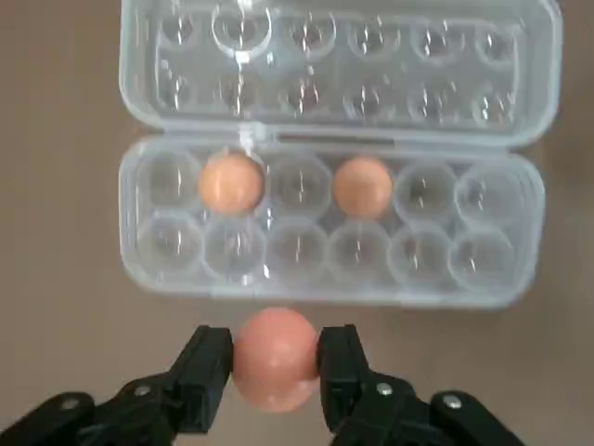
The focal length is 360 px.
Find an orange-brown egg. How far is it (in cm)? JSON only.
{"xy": [232, 180], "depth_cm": 24.4}
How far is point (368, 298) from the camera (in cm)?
26.6
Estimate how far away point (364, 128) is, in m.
0.261
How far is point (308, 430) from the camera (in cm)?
33.0
